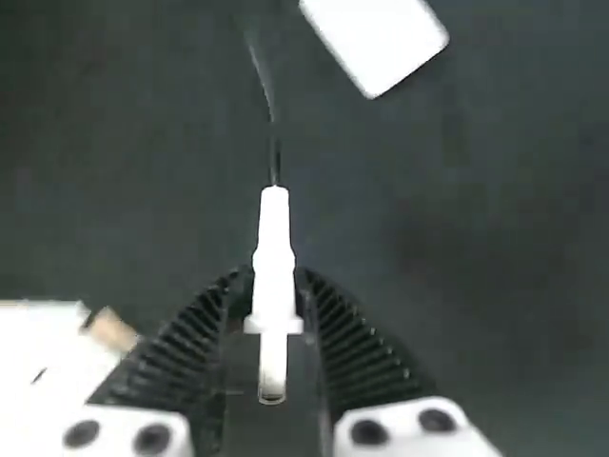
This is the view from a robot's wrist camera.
(1) Estimate the camera's range to point (133, 120). (in centimeters) Return JSON.
Solution: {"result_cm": 20.5}
(2) how far away is point (393, 389) from the camera in this shot
(in centimeters) Return JSON.
Solution: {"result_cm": 8.7}
(3) Is it point (393, 368) or point (96, 109) that's closer to the camera? Return JSON.
Solution: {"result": "point (393, 368)"}
(4) Need to know the nearer one: point (224, 77) or point (132, 294). Return JSON.
Solution: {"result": "point (224, 77)"}
(5) If you stretched a string from point (96, 109) straight to point (133, 120), how long would it be? (in centimeters) Return JSON.
Solution: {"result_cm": 1.7}
(6) how far is point (352, 172) from point (393, 389) in real life
(in centimeters) Return JSON.
Solution: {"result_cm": 14.3}
(7) Estimate the distance between the camera and point (352, 172). (in centimeters) Return JSON.
Solution: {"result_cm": 21.6}
(8) Straight-line distance, point (224, 77) to point (132, 294)? (in centimeters) Return JSON.
Solution: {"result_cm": 13.2}
